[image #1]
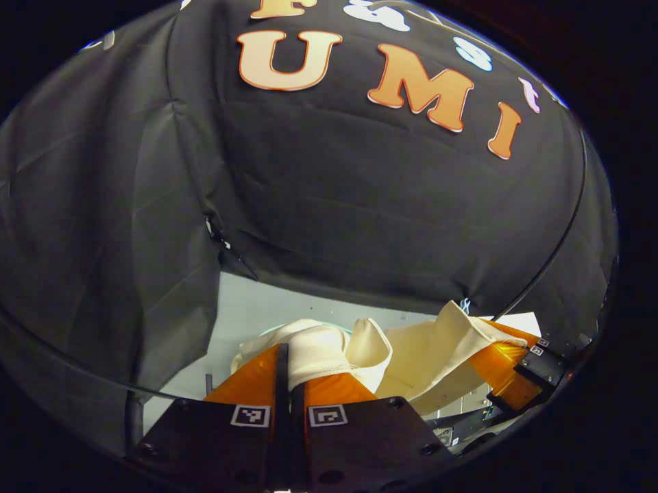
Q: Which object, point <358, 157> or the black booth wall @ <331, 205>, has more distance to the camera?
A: The black booth wall @ <331, 205>
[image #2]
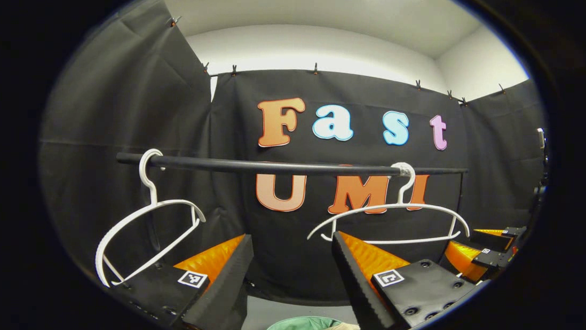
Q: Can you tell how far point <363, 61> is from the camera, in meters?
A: About 1.028 m
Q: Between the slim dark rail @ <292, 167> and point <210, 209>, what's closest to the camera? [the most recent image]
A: The slim dark rail @ <292, 167>
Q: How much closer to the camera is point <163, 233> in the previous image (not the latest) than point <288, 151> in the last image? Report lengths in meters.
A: 0.349 m
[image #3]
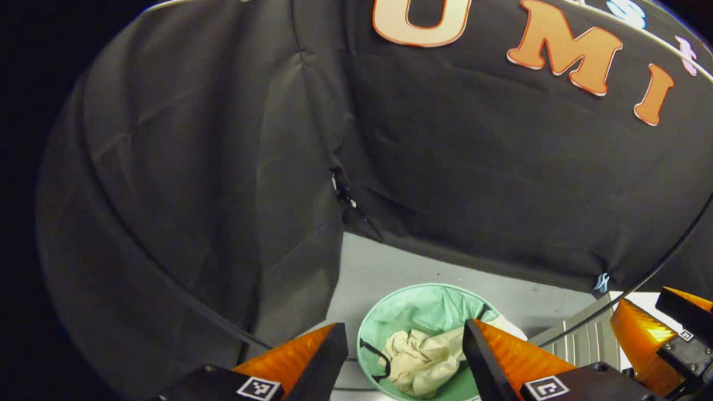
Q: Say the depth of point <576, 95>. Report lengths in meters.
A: About 0.475 m
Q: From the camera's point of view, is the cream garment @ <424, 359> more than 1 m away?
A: No
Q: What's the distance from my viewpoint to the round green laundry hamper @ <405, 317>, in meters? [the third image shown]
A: About 0.672 m
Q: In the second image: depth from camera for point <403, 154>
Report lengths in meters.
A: About 0.890 m
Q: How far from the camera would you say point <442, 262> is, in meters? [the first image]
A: About 0.992 m
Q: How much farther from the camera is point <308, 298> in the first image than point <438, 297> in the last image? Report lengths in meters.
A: 0.490 m
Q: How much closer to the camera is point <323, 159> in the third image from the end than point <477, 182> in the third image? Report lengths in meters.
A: 0.154 m
